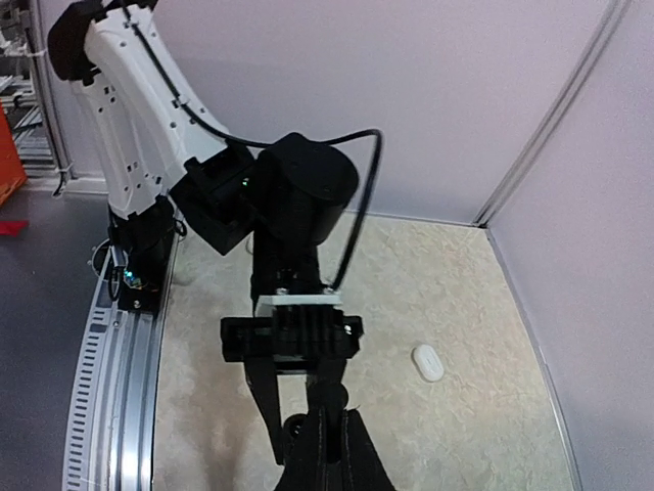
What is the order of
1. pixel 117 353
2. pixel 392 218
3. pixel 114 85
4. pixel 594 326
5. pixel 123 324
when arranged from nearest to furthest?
1. pixel 114 85
2. pixel 117 353
3. pixel 123 324
4. pixel 594 326
5. pixel 392 218

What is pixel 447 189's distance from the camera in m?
0.790

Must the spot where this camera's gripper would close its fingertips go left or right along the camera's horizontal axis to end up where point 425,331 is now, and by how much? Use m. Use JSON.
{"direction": "right", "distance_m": 0.172}

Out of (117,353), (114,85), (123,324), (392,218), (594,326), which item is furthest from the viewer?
(392,218)

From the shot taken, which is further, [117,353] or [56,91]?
[56,91]

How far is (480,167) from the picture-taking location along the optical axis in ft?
2.443

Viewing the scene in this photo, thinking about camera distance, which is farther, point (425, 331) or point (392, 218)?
point (392, 218)

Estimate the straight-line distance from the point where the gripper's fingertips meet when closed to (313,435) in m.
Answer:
0.019

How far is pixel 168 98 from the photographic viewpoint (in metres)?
0.260

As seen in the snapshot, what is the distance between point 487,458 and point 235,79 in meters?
0.760

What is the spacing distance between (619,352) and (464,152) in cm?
52.1

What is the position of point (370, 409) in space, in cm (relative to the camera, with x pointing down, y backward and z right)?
(24.8, -48.0, 6.3)

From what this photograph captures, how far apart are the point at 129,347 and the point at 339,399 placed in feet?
1.531

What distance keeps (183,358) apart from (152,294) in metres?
0.115

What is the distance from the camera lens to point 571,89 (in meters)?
0.563

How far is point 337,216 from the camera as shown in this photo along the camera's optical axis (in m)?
0.243

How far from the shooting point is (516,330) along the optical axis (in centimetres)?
64.5

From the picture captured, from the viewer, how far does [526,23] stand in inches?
18.65

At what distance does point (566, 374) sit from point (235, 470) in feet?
2.084

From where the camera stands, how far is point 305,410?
458mm

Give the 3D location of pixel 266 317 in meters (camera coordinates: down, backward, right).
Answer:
(0.049, -0.227, -0.042)

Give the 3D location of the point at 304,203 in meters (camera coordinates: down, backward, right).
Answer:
(-0.026, -0.224, -0.016)

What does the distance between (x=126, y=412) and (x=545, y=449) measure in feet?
2.297

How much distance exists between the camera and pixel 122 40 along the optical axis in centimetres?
23.1

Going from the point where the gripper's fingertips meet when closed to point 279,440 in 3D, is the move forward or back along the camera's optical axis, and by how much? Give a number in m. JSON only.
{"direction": "forward", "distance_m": 0.110}

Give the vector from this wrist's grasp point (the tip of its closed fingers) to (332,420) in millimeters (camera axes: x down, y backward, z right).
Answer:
(0, -2, 0)

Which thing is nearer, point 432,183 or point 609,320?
point 609,320
